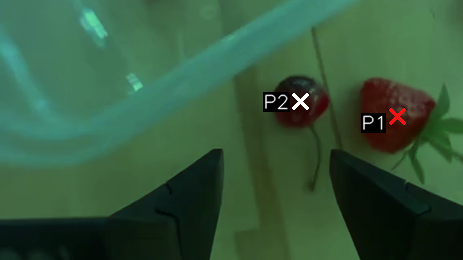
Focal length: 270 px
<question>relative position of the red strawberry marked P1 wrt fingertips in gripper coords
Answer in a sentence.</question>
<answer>Seen from the gripper's frame, the fingertips reach the red strawberry marked P1 by moving 51 millimetres to the right, 15 millimetres up and 14 millimetres forward.</answer>
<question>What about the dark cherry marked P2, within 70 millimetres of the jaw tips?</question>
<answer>yep</answer>
